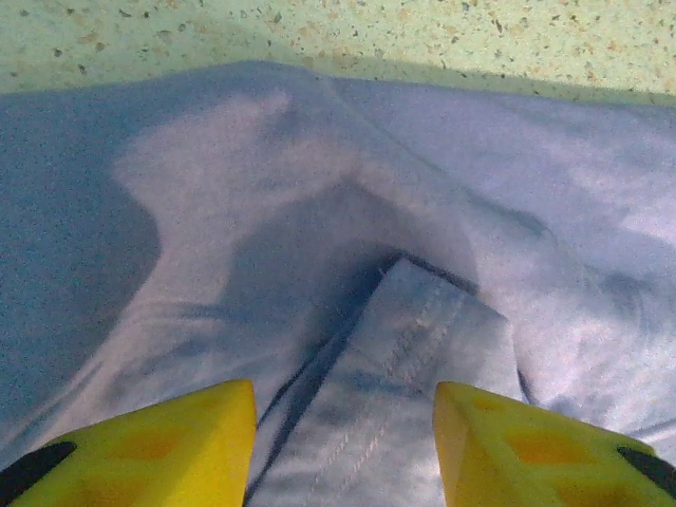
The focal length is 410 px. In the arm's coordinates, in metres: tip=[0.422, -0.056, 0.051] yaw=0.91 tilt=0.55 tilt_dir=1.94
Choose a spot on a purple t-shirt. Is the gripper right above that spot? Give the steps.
Purple t-shirt: at (392, 349)
Spot straight below the gripper: (322, 378)
Offset right in the image ≈ 0.018 m
Offset up in the image ≈ 0.008 m
Image right, in the arm's axes = (cos(yaw), sin(yaw)) = (cos(0.91), sin(0.91)) = (0.614, 0.790)
Image up, in the arm's axes = (-sin(yaw), cos(yaw)) = (-0.790, 0.614)
Move = offset right × image right + offset up × image up = 0.018 × (0.614, 0.790) + 0.008 × (-0.790, 0.614) = (0.005, 0.019) m
New position = tip + move = (0.422, -0.056) + (0.005, 0.019) = (0.427, -0.037) m
Length of the move = √(0.005² + 0.019²) = 0.01965 m
Lined up (within 0.02 m)? 0.01965 < 0.02, so yes
